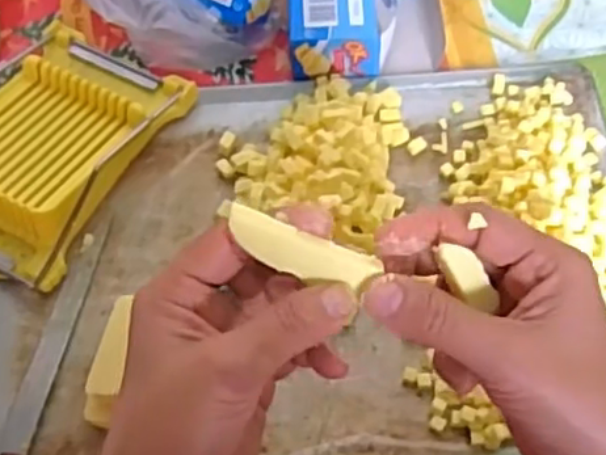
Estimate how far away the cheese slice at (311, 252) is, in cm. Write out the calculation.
Edge pixels: (219, 210), (380, 275)
True size ≈ 6.8 cm
Size in pixels = √((380 - 219)² + (275 - 210)²) = 174 px
Focal length ≈ 820 px
Distance = focal length · true size / size in pixels = 820 · 6.8 / 174 = 32.0 cm
